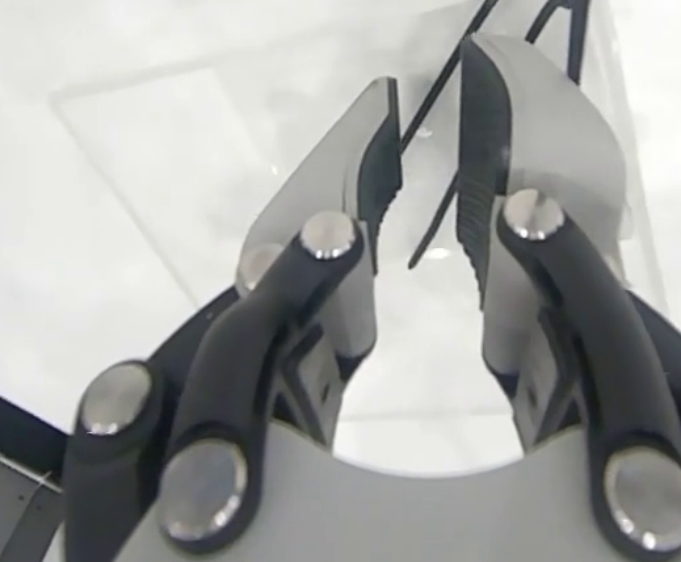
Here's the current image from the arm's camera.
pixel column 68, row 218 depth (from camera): 19.4 centimeters
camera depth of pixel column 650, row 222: 13.8 centimeters
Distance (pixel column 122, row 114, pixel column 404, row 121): 7.6 centimeters
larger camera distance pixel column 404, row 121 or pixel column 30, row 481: pixel column 30, row 481
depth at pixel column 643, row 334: 7.6 centimeters
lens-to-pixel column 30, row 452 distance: 65.2 centimeters
